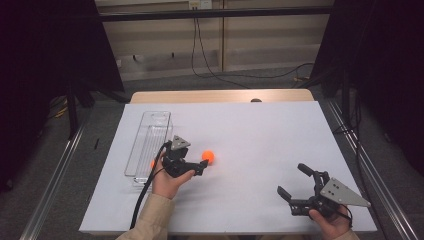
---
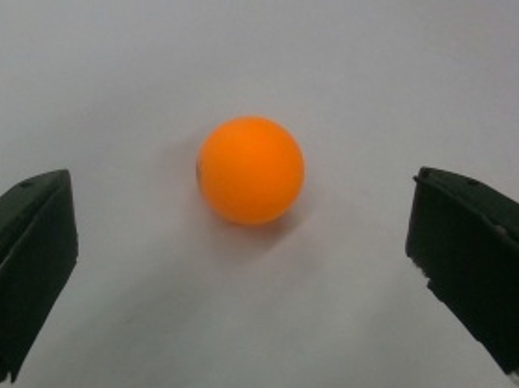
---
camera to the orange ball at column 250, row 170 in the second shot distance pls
Approximately 13.7 cm
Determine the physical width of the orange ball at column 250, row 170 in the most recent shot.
Approximately 3.8 cm
